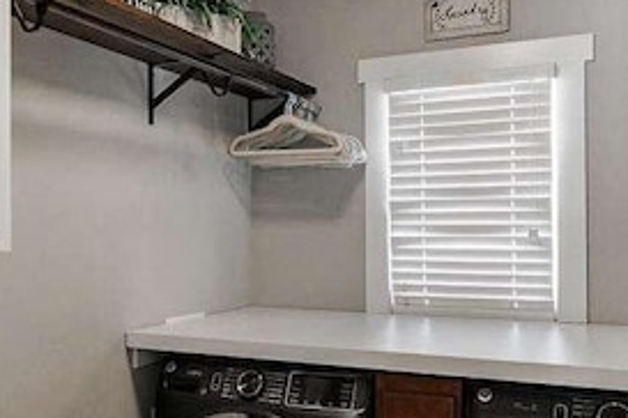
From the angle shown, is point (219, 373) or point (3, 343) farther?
point (219, 373)

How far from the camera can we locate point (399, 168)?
2.99 metres

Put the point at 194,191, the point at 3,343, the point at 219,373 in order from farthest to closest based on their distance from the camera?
the point at 194,191 → the point at 219,373 → the point at 3,343

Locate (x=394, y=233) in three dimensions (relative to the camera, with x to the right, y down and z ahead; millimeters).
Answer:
(315, 99, 2992)

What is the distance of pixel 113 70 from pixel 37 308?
80 cm

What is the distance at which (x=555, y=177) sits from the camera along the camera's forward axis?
9.12 feet

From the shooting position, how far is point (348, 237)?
305cm

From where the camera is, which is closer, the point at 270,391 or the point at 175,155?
the point at 270,391

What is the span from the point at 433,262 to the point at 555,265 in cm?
44

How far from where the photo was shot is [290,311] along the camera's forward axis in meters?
3.02

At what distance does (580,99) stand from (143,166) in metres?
1.58

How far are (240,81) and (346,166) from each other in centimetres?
61

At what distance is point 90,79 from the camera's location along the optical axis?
7.09 feet

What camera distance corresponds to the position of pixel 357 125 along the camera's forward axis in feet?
9.97

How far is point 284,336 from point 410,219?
896 mm

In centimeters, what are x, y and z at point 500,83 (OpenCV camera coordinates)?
(69, -47, 285)

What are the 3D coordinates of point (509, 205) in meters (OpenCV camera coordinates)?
(0.72, -0.01, 2.84)

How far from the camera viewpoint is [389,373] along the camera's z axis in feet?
6.75

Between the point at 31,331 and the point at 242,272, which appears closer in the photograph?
the point at 31,331

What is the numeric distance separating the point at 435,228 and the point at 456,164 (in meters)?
0.26

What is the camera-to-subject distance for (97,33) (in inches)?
79.2

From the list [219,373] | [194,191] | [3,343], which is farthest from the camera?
[194,191]

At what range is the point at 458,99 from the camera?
2.91 meters
